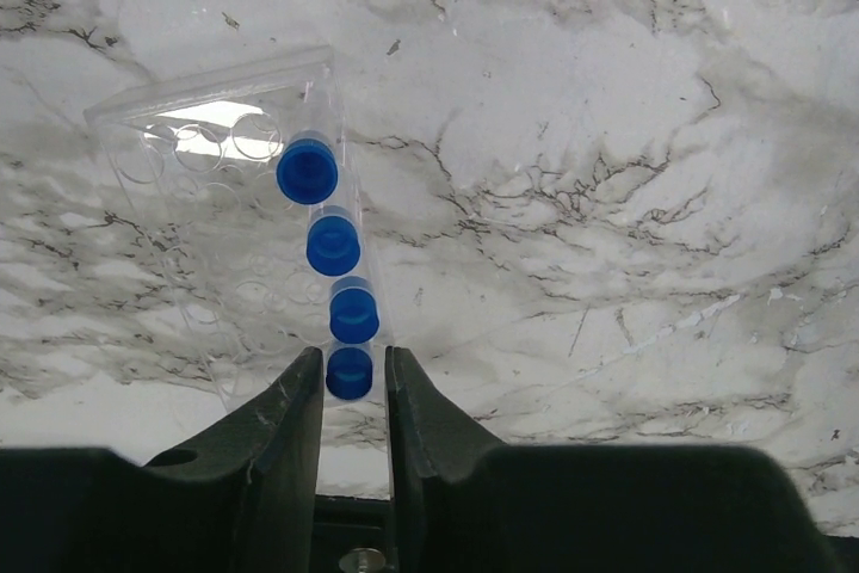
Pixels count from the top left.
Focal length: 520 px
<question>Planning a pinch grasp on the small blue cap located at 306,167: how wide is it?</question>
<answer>0.5 inches</answer>
